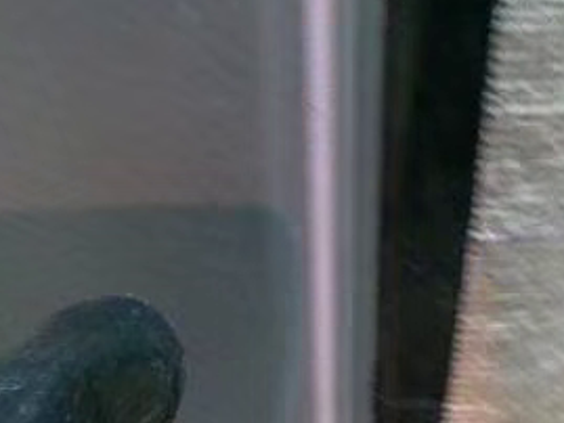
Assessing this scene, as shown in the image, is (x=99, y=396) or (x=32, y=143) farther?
(x=32, y=143)

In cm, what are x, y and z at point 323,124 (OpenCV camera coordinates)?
(0.6, -1.1, 11.2)

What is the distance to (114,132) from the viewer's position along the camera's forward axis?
0.12 m

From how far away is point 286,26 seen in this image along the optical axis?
10.9 centimetres

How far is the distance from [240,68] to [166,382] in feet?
0.14

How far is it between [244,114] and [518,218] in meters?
0.04

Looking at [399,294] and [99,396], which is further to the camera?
[399,294]

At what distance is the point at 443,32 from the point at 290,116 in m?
0.02

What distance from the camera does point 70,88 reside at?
0.397 ft

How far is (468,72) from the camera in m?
0.10

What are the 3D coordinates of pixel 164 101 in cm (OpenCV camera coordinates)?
(-1.6, -1.5, 11.8)

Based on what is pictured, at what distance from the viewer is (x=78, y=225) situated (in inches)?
5.21

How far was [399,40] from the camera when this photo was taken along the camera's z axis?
0.340 ft

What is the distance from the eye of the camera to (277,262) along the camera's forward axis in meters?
0.13

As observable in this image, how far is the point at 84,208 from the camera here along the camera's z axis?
131 mm

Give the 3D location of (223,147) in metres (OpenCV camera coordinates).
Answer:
(-0.008, -0.009, 0.119)

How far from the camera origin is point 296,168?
0.384ft

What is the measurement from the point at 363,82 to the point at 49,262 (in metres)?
0.06

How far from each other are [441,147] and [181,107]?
3.6 centimetres

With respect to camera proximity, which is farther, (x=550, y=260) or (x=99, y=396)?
(x=550, y=260)

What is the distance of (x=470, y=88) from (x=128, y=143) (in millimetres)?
49
